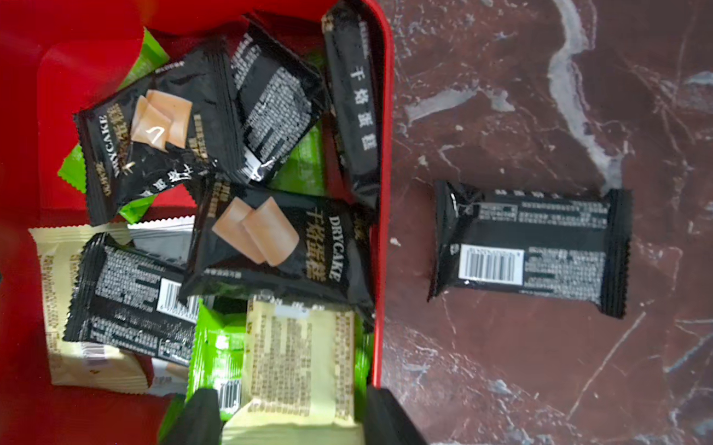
Question: How far into the scene is the point at (x=637, y=124), counting from the camera?
Answer: It's about 19.4 cm away.

Question: How far into the scene is the black packet @ (x=529, y=243), counting from the camera?
Answer: It's about 18.4 cm away.

Question: How far into the scene is the cream packet @ (x=300, y=368), counting from the camera?
Answer: It's about 14.4 cm away.

Question: How far into the scene is the point at (x=620, y=85), counting from the camera?
Answer: It's about 19.0 cm away.

Question: How far into the scene is the point at (x=650, y=211), counting from the camera?
Answer: It's about 20.0 cm away.

Question: How far into the scene is the point at (x=562, y=414), counting from the camera?
Answer: It's about 21.2 cm away.

